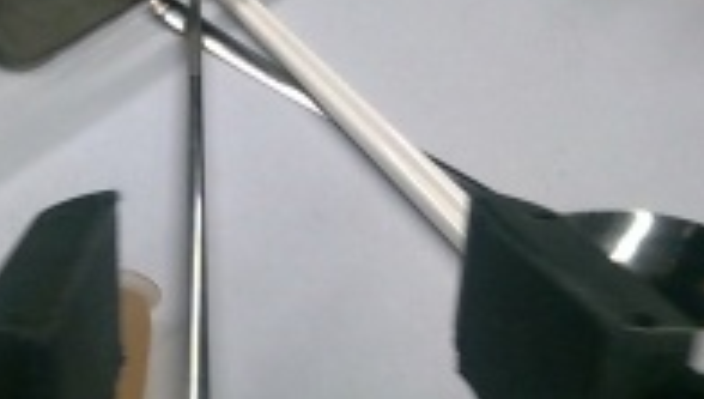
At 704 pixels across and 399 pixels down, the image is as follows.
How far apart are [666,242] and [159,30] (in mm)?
156

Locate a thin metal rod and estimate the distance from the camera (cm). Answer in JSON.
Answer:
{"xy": [195, 310], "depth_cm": 18.2}

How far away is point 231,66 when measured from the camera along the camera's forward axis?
0.238m

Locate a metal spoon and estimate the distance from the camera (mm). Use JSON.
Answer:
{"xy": [684, 267], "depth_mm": 197}

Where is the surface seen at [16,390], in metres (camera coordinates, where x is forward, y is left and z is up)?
(0.067, 0.030, -0.017)

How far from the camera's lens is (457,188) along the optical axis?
218 mm

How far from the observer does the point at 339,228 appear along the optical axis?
20.6 cm

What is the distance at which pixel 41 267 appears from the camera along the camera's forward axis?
0.078m

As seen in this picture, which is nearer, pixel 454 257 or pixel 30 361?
pixel 30 361

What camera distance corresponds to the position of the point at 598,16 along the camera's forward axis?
0.937ft

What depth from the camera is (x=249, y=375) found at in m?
0.175

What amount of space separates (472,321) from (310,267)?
0.099 metres

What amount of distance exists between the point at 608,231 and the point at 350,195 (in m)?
0.065

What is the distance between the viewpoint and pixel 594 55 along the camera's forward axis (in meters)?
0.272

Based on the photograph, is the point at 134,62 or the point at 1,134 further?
the point at 134,62

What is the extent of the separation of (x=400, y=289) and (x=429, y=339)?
0.048ft

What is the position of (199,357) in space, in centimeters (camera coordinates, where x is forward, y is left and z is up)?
(17.5, 3.5, -3.6)

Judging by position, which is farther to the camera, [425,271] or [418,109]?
[418,109]

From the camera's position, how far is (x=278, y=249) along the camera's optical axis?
0.198m
